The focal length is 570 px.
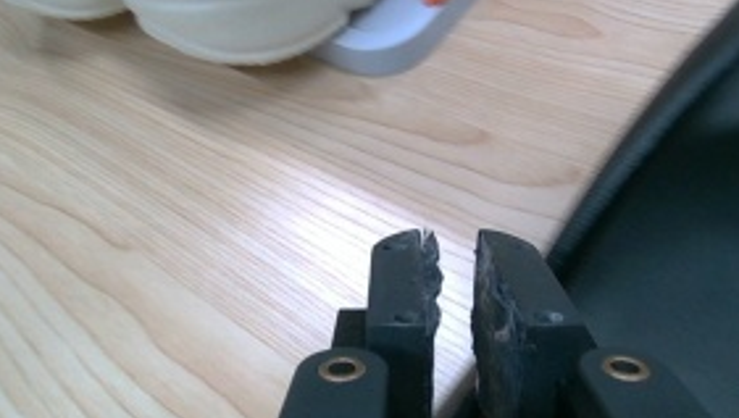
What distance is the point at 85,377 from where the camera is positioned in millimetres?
178

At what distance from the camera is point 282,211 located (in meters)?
0.19

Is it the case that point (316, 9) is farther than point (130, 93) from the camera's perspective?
No

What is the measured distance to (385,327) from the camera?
0.08 metres

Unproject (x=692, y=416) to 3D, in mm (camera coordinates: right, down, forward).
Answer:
(36, 23, 59)

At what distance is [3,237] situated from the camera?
222 millimetres

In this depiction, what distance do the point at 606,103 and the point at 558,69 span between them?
2.2 cm

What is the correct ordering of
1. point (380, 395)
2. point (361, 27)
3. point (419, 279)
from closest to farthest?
point (380, 395)
point (419, 279)
point (361, 27)

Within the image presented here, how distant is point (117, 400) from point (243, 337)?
0.137 ft

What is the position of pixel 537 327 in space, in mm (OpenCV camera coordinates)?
(22, 15, 72)

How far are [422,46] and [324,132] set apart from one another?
4.8 cm

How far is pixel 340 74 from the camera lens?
0.22 meters

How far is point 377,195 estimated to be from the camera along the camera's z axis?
0.19 m

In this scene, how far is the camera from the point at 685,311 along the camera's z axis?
141 mm

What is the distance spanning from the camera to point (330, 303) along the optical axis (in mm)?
170

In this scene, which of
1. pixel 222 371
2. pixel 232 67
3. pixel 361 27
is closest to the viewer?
pixel 222 371

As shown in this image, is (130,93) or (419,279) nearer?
(419,279)

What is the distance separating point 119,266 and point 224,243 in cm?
3.9

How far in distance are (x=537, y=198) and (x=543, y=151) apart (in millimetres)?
18

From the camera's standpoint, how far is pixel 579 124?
0.598 feet

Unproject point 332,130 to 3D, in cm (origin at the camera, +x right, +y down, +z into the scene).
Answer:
(-1.3, -2.8, 20.9)

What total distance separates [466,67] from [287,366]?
0.400 ft

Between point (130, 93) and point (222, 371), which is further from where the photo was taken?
point (130, 93)
